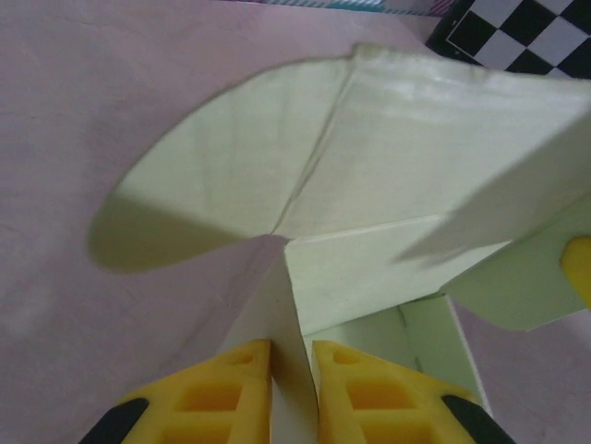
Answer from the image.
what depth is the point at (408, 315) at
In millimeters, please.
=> 255 mm.
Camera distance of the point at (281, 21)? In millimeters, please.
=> 395 mm or so.
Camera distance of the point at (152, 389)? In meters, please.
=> The camera is 0.067 m from the point at (152, 389).
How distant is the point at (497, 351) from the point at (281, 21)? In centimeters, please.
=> approx 38.0 cm
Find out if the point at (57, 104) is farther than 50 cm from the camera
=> no
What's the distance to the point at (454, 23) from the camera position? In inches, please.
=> Its depth is about 17.3 in.
